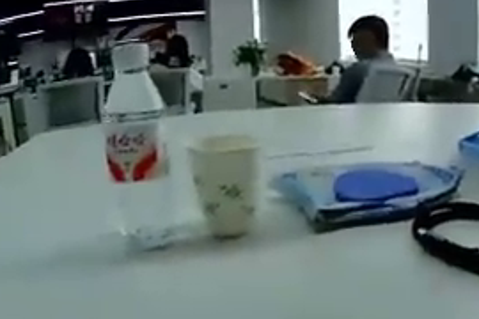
how wide the white paper cup seen at (x=224, y=160) is (metres)? 0.056 metres
